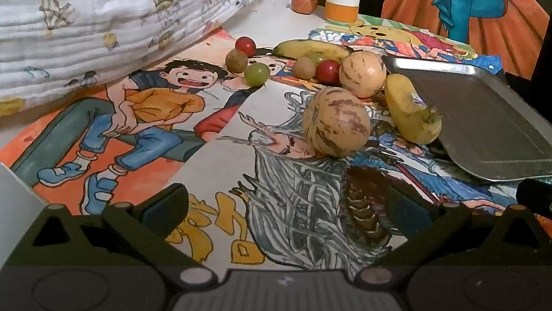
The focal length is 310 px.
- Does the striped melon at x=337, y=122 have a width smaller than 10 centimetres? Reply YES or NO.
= YES.
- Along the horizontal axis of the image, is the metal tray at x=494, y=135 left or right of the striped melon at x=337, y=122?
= right
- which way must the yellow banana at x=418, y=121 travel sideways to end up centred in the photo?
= left
